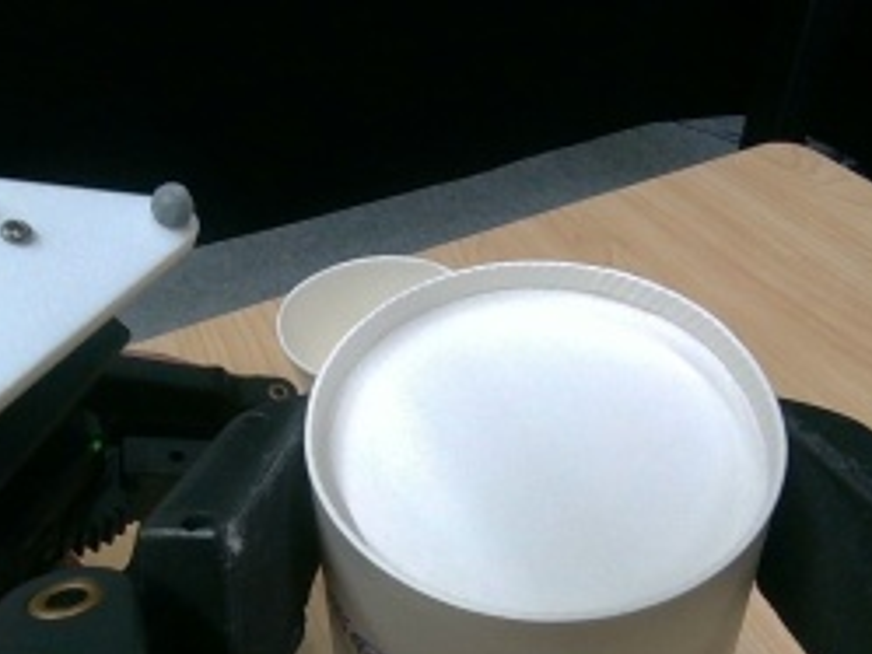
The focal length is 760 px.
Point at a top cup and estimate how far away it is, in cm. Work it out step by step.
Location: (544, 438)
Edge pixels: (323, 550), (761, 550)
Span in pixels = 761 - 323 = 438 px
True span: about 4.6 cm
Depth = focal length * true span / span in pixels = 760 * 4.6 / 438 = 8.0 cm
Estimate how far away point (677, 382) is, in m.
0.092
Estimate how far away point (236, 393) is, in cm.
17.5
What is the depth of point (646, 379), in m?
0.092
